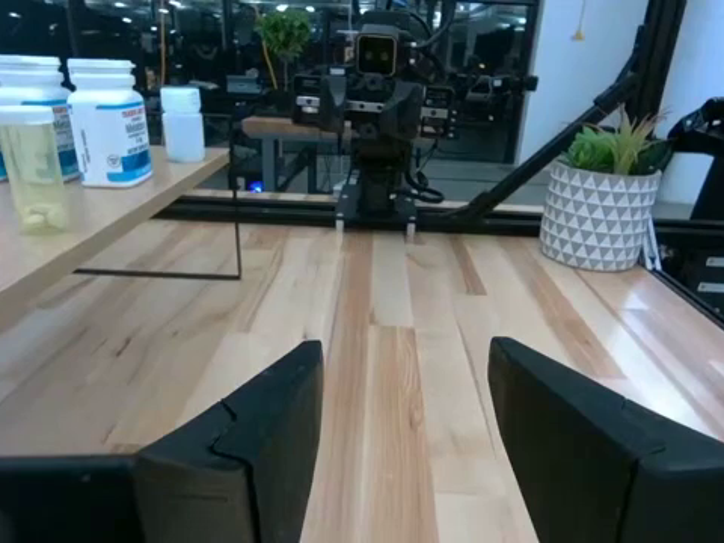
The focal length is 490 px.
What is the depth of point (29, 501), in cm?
3.6
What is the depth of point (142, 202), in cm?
31.1
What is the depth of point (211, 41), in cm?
353.2
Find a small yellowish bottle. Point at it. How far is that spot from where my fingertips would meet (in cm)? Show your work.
Where the fingertips would meet: at (405, 362), depth ≈ 11.0 cm
Small yellowish bottle: at (21, 122), depth ≈ 22.7 cm
Forward = object depth - fingertip depth = 22.7 - 11.0 = 11.7 cm
Right of the fingertips ≈ -16.9 cm
Down from the fingertips ≈ -9.2 cm
Total distance = √(forward² + right² + down²) = √(11.7² + (-16.9)² + (-9.2)²) = 22.5 cm
